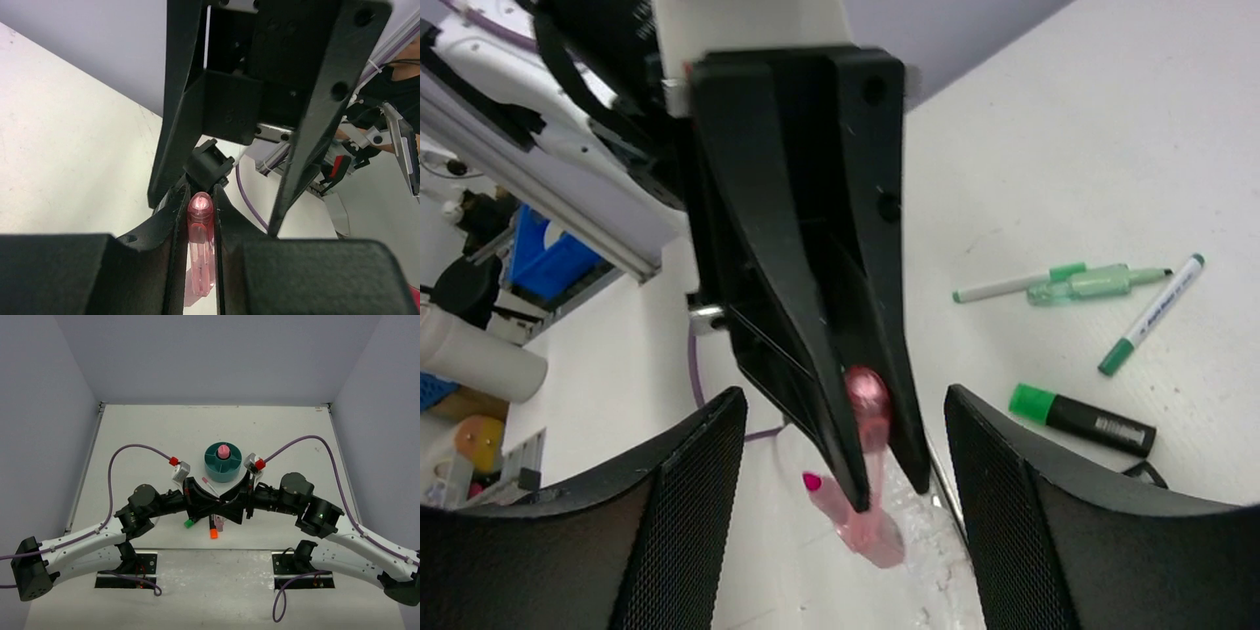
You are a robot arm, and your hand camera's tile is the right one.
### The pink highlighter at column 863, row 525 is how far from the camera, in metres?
0.176

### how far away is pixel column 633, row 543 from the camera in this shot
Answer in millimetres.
73

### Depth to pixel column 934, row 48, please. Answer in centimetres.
68.7

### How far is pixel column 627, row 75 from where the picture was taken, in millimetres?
189

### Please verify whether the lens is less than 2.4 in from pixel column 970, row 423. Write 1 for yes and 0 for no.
0

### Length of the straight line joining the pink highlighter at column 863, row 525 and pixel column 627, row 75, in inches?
7.2

